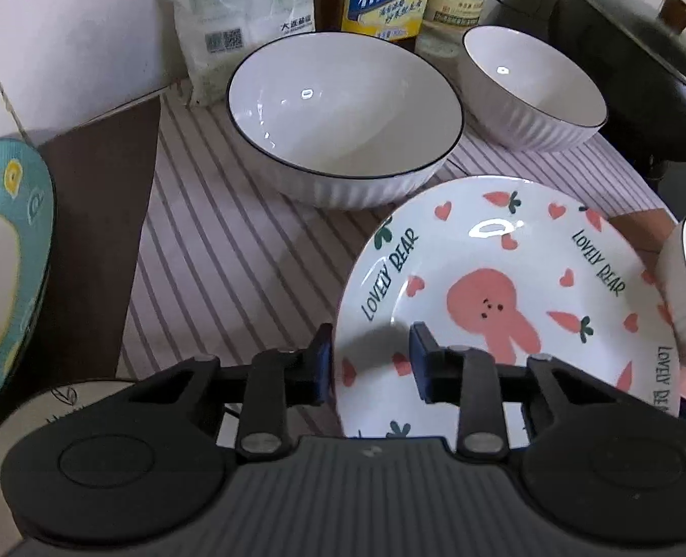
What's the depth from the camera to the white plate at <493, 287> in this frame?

~19.0 cm

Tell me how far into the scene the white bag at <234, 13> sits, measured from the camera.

~18.5 cm

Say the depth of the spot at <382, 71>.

~20.2 cm

